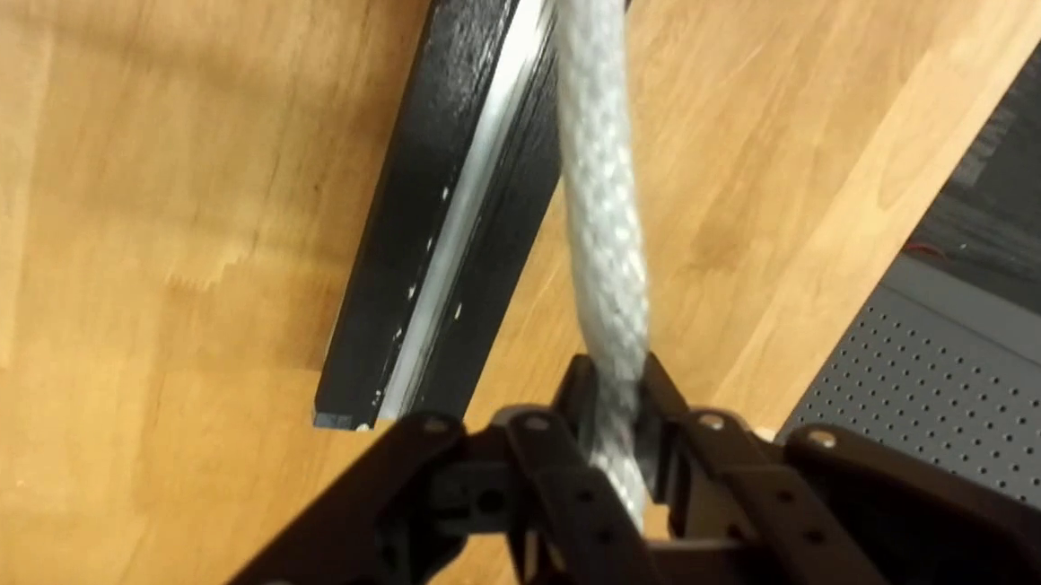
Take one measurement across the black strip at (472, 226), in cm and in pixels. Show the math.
Real size ~ 6.7 cm
Endpoints: (373, 197), (531, 244)
Size in the image = sqrt((531 - 373)**2 + (244 - 197)**2) = 165 px
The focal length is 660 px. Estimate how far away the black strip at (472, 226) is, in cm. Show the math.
Distance = focal length * real size / size in the image = 660 * 6.7 / 165 = 26.8 cm
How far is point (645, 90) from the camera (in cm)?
31.8
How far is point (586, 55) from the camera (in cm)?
13.7
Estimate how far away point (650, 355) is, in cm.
16.2
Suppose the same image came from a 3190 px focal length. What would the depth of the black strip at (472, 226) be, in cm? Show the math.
Distance = focal length * real size / size in the image = 3190 * 6.7 / 165 = 129.5 cm
